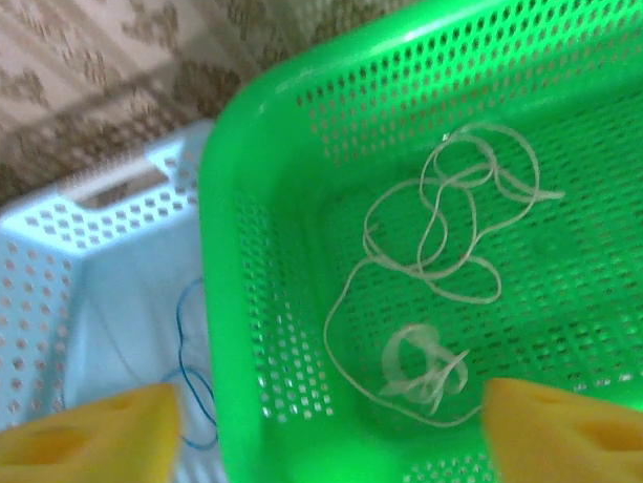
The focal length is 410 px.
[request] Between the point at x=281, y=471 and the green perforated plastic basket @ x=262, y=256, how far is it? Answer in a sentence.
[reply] A straight line from the green perforated plastic basket @ x=262, y=256 to the point at x=281, y=471 would be 11.6 centimetres long.
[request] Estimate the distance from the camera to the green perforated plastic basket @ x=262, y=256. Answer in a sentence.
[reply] The camera depth at the green perforated plastic basket @ x=262, y=256 is 24.9 centimetres.
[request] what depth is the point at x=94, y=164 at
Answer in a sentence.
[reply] From the lens, the point at x=94, y=164 is about 46.3 centimetres away.
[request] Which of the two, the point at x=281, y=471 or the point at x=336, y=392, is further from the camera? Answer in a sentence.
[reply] Looking at the point at x=281, y=471 and the point at x=336, y=392, the one further back is the point at x=336, y=392.
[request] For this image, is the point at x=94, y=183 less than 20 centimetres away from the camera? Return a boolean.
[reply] False
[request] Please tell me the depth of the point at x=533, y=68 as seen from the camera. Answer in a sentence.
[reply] Relative to the camera, the point at x=533, y=68 sits at a depth of 26.6 centimetres.
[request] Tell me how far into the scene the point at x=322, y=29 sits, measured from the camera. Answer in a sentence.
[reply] The photo places the point at x=322, y=29 at a depth of 34.4 centimetres.
